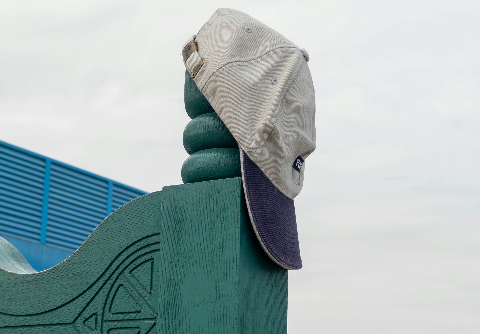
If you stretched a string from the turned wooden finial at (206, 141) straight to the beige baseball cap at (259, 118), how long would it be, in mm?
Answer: Just about 60 mm.
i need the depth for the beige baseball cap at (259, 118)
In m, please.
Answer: Looks like 0.651 m.
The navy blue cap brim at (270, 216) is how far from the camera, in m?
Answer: It's roughly 0.653 m from the lens.
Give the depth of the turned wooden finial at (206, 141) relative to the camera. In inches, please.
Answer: 26.6 in from the camera.
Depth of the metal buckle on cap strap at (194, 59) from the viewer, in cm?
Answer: Roughly 68.2 cm from the viewpoint.
